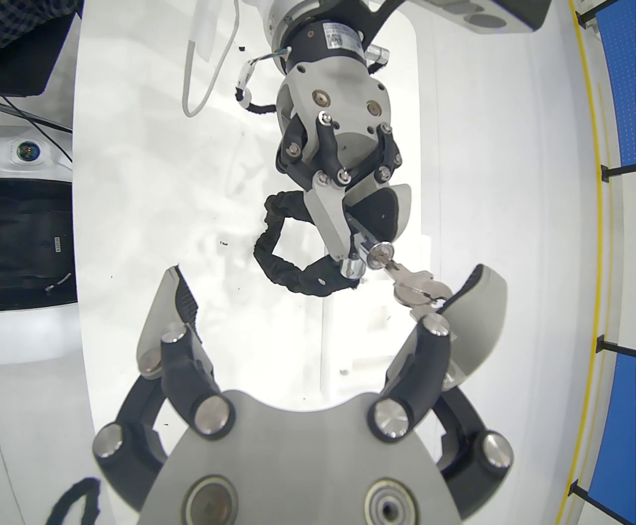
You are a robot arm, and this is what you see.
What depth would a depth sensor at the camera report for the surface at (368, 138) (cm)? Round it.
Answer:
Around 16 centimetres.
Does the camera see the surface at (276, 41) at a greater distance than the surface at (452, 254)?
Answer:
No.
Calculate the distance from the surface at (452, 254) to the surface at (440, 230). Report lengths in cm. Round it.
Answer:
Around 16 centimetres.
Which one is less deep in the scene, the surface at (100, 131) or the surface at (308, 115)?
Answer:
The surface at (308, 115).
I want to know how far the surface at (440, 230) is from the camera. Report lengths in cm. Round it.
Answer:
Around 126 centimetres.
